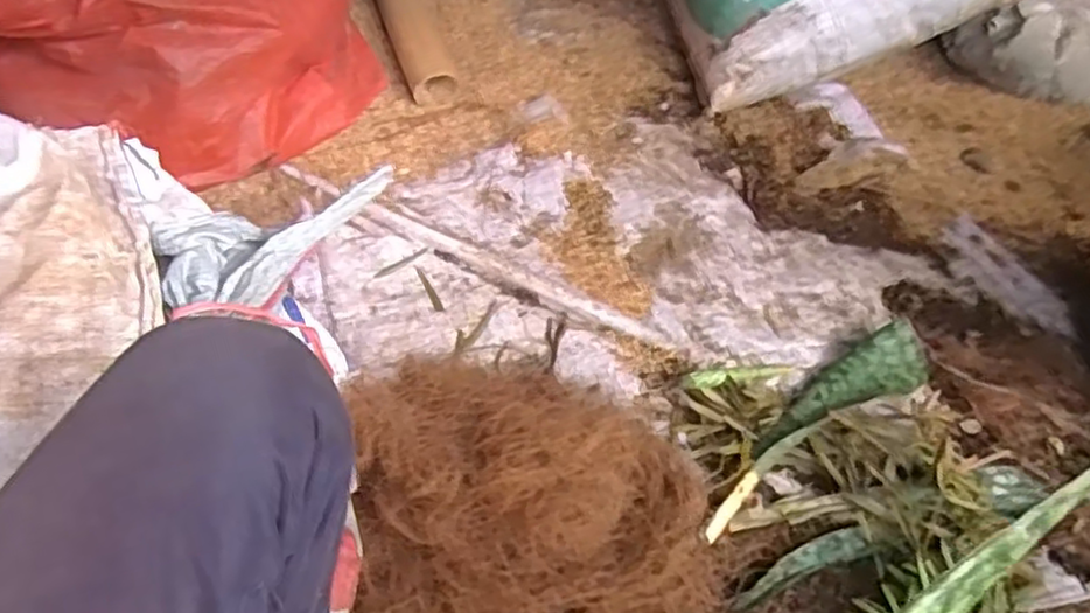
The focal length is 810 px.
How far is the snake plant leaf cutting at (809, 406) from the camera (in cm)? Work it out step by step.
Edge pixels: (706, 529), (927, 361)
Actual span ≈ 29.5 cm
Span in the image = sqrt((927 - 706)^2 + (529 - 361)^2) = 278 px
Depth = focal length * actual span / span in the image = 810 * 29.5 / 278 = 86.0 cm
